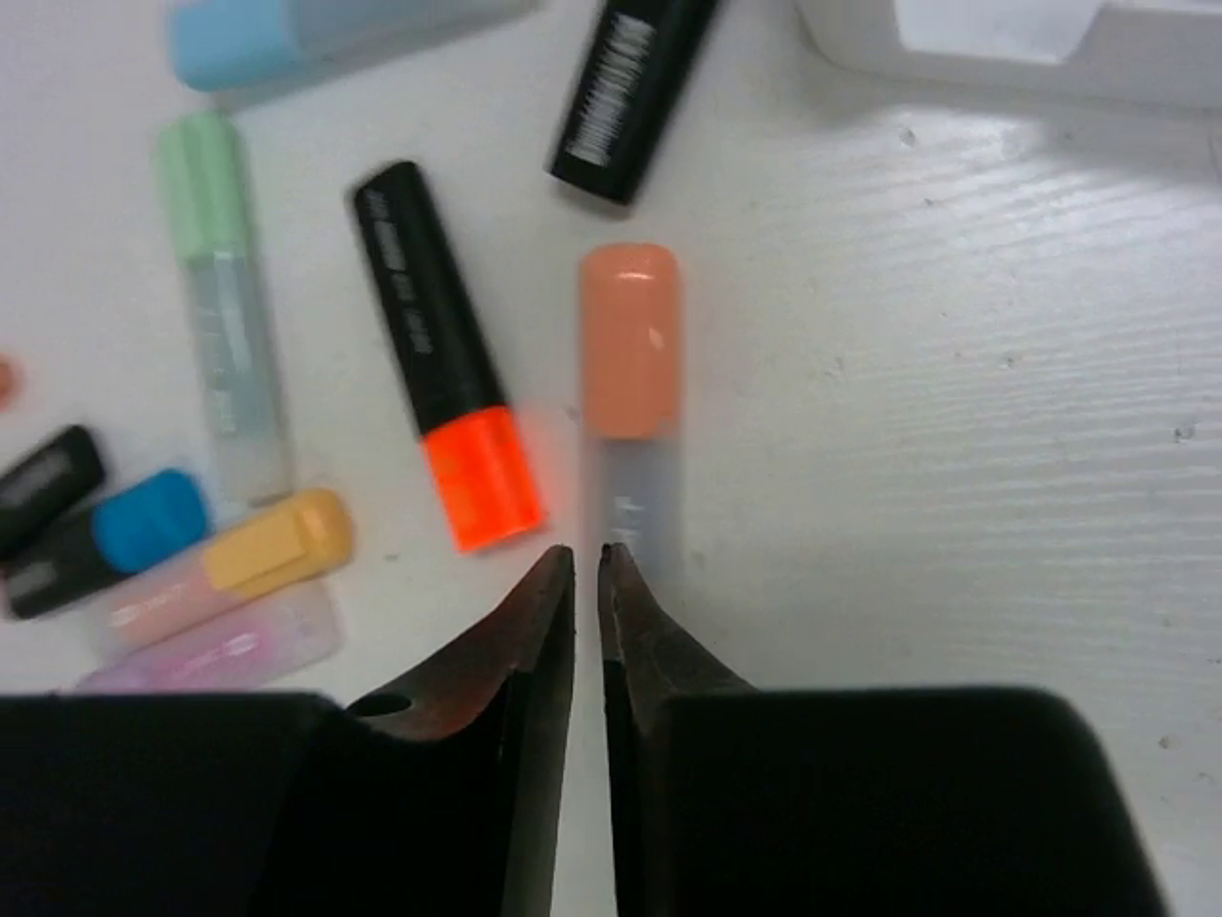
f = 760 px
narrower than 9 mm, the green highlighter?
No.
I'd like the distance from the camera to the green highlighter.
219 mm.
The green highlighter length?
117 mm.
